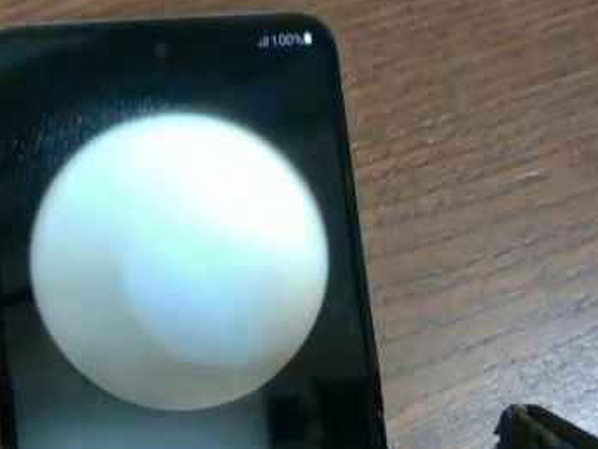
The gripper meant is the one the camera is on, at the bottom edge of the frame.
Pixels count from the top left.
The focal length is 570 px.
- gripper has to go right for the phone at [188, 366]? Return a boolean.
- false
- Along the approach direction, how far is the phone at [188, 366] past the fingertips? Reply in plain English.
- For the fingertips to be even with the phone at [188, 366], the arm must advance 14 mm.
